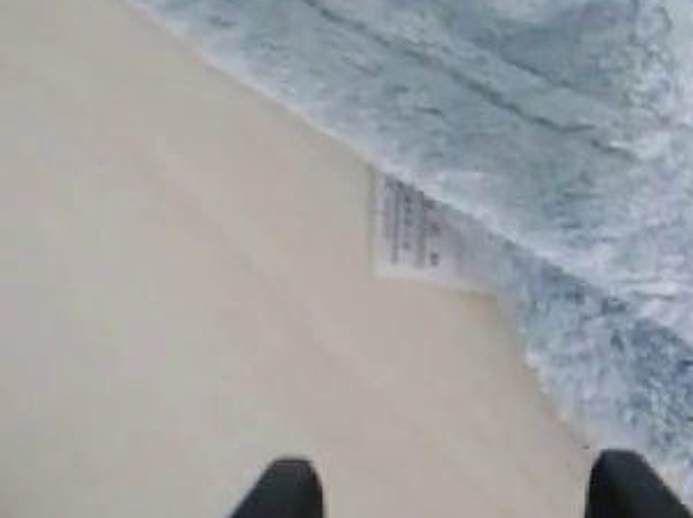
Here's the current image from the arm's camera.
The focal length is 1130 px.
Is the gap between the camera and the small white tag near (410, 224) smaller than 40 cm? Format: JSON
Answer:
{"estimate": true}
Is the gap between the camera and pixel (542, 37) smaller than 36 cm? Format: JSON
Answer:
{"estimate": true}
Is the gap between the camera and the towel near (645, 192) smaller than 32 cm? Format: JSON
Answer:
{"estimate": true}
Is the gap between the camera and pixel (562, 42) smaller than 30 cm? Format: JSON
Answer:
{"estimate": true}
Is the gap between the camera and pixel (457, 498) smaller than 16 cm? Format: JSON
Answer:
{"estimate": false}
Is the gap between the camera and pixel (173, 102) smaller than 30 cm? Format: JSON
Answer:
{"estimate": true}
